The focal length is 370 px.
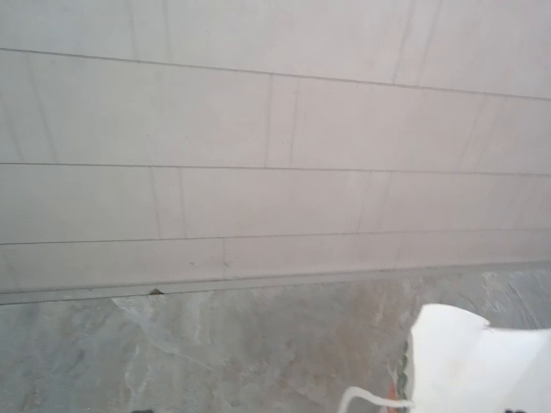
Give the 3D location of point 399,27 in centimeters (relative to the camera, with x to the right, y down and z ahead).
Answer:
(16.6, -22.2, 47.2)

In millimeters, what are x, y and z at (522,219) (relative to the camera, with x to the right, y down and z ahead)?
(506, 25, 677)

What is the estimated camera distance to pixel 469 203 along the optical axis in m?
0.638

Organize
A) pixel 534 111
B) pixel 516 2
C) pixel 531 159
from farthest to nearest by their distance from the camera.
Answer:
1. pixel 531 159
2. pixel 534 111
3. pixel 516 2

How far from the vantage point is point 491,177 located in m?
0.613

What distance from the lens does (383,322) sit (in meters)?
0.583

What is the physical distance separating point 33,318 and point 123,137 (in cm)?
27.8

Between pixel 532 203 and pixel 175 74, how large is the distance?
26.57 inches

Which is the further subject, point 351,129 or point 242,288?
point 242,288

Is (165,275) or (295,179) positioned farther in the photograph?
(165,275)

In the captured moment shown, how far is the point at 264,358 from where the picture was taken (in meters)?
0.528

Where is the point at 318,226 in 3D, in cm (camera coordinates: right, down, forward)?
(7.6, 3.4, 62.5)

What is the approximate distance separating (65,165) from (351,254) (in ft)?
1.507

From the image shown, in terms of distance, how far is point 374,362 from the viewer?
524 millimetres

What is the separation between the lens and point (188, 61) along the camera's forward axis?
1.573 ft

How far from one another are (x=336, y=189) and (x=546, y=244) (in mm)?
525

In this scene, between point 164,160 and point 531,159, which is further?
point 531,159

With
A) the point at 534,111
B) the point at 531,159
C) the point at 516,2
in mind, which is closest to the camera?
the point at 516,2

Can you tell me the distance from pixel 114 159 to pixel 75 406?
0.290 metres

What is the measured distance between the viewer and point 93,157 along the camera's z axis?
0.526m

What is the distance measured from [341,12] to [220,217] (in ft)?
1.076

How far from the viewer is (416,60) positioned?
0.497 meters

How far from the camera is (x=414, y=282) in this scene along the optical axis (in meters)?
0.659
